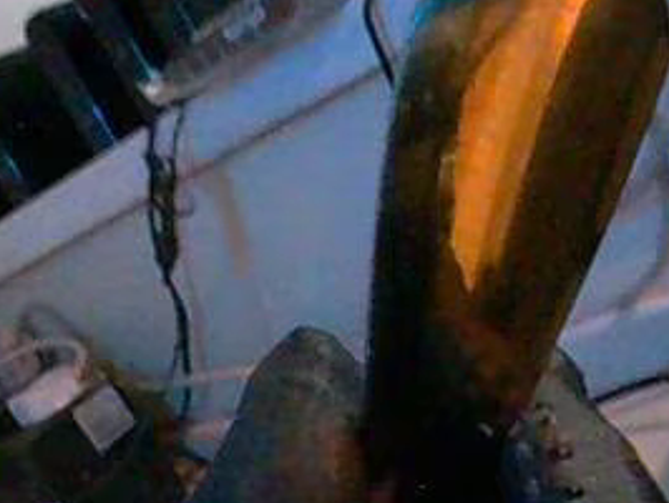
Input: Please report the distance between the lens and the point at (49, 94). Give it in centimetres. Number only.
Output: 71.8
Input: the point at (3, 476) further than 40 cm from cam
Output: Yep.
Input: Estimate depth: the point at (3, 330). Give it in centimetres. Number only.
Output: 75.6
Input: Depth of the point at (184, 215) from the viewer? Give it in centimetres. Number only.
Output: 59.6
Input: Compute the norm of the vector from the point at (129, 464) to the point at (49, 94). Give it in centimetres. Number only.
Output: 26.8
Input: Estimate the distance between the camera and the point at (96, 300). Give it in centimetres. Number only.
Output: 68.3
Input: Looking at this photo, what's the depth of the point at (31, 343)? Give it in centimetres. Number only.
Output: 74.2
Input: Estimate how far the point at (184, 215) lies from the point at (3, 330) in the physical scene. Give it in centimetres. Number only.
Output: 24.2
